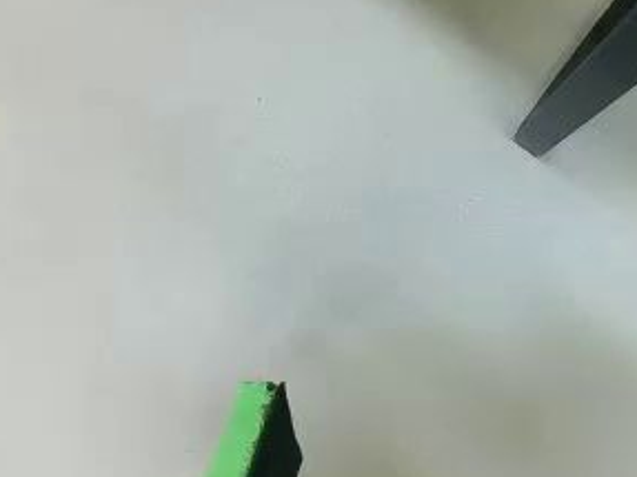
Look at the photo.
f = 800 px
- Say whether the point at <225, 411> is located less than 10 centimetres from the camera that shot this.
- nope
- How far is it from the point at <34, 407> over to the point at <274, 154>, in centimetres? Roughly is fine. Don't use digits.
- twelve centimetres
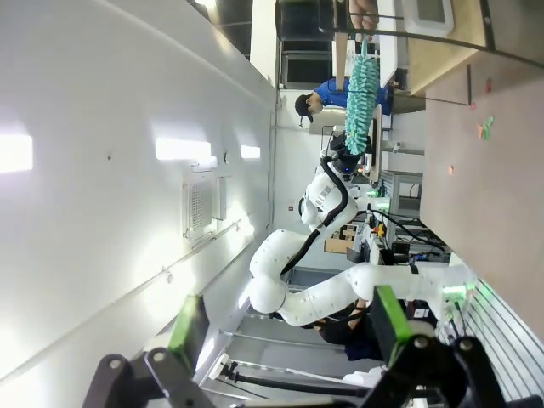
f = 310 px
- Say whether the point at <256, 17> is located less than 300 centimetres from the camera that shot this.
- nope
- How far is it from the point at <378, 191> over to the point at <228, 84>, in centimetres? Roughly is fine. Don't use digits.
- two hundred thirty-four centimetres
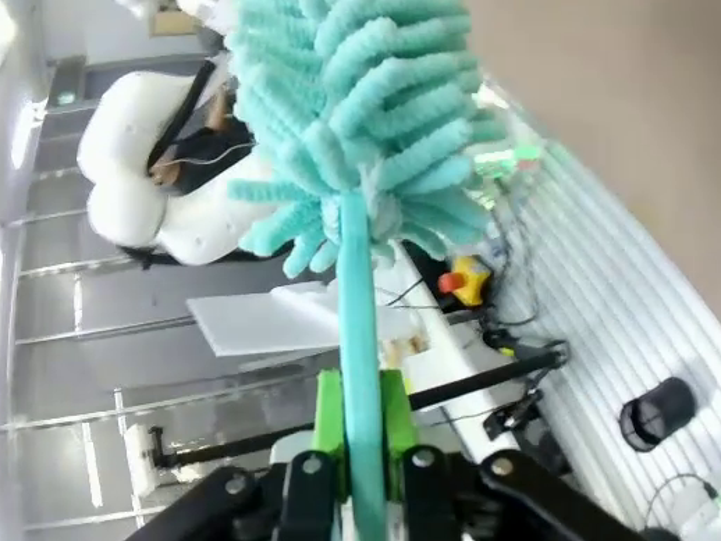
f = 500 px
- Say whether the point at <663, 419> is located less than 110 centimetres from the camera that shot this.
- yep
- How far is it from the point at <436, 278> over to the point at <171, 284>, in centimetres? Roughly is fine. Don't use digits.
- two hundred sixty-eight centimetres
